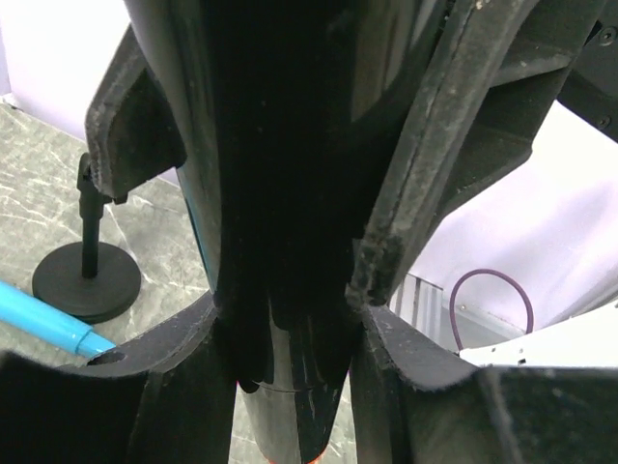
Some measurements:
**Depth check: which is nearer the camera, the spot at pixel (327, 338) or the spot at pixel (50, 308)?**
the spot at pixel (327, 338)

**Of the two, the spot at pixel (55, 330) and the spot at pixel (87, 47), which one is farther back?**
the spot at pixel (87, 47)

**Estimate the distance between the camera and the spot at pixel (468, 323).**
69.1 cm

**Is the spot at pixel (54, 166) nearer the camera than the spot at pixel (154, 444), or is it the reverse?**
the spot at pixel (154, 444)

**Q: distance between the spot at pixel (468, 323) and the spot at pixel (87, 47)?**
73.1 cm

